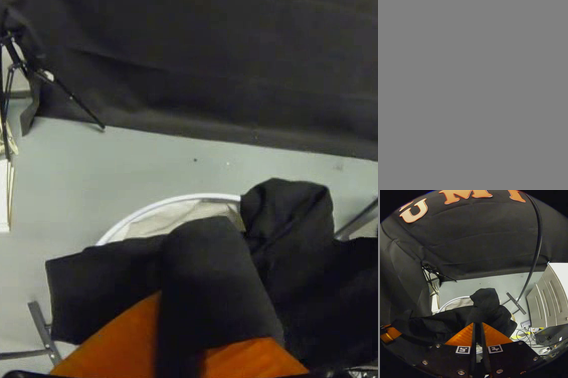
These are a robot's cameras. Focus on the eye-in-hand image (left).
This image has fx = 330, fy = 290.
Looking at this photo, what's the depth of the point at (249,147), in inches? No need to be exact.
47 inches.
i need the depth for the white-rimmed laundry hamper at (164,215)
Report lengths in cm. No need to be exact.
44 centimeters.
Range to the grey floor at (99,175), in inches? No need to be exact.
40 inches.
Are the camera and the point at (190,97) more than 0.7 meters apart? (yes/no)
Yes.
